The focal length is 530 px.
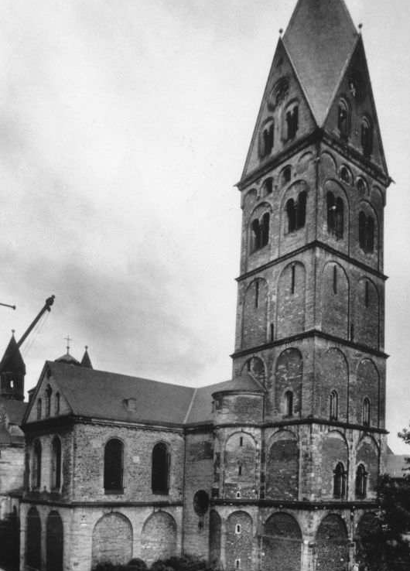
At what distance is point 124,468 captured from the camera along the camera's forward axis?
29241 mm

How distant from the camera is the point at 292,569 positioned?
24.0 metres

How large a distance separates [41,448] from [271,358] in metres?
14.7

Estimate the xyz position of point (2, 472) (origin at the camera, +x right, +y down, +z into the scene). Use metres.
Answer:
(-16.70, 15.46, 44.74)

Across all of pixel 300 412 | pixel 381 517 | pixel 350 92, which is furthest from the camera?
pixel 350 92

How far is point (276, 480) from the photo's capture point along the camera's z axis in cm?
2593

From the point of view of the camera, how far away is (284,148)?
3047cm

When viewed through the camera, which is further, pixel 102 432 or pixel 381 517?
pixel 102 432

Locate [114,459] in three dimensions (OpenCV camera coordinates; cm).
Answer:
(-492, 956, 2936)

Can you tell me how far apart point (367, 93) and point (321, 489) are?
23.3 metres

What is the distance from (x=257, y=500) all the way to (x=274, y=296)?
1046 centimetres

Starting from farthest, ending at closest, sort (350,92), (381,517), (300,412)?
(350,92), (300,412), (381,517)

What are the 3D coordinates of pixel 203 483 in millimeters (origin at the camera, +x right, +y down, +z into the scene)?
(-88, 11021, 29647)

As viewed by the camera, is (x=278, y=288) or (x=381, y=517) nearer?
(x=381, y=517)

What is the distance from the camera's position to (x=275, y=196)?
30588 mm

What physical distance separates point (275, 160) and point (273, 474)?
56.8 feet

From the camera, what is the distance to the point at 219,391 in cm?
2786

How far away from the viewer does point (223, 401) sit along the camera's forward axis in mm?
27651

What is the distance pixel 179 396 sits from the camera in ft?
114

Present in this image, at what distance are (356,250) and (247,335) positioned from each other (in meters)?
7.86

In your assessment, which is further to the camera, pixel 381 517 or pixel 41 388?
pixel 41 388

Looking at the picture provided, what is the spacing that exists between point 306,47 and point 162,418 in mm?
23841

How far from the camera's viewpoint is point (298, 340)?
26669mm
